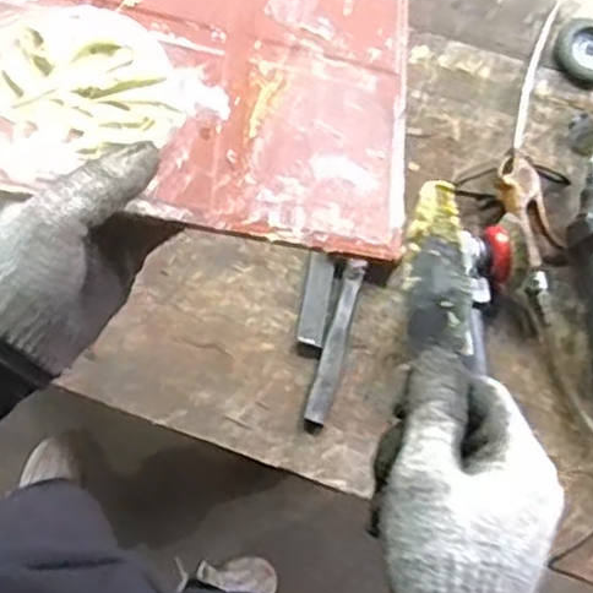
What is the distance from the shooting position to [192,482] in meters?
1.37

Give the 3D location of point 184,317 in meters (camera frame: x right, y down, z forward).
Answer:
(-0.134, 0.025, 0.956)

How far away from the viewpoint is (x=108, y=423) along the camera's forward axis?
4.518 feet

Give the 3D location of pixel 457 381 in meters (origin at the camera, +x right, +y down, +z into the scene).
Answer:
(0.071, 0.038, 0.400)

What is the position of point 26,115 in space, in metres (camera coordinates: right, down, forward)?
(-0.127, -0.085, 0.364)

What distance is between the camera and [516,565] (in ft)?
1.23

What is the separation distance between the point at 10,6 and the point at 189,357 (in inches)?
24.20

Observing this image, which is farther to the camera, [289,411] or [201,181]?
[289,411]

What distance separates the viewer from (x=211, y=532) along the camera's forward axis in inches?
53.36

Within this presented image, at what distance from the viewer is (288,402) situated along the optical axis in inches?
37.27

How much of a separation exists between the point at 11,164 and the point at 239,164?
0.11 m

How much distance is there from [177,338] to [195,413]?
0.09 metres

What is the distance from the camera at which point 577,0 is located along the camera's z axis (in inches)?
43.93

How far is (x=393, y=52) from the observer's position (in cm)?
45.9

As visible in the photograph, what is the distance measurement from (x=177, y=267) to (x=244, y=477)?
529 millimetres

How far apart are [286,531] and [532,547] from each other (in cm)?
118.9

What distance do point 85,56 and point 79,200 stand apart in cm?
7.9

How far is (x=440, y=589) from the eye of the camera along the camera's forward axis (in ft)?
1.20

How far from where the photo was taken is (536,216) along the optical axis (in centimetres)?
101.0
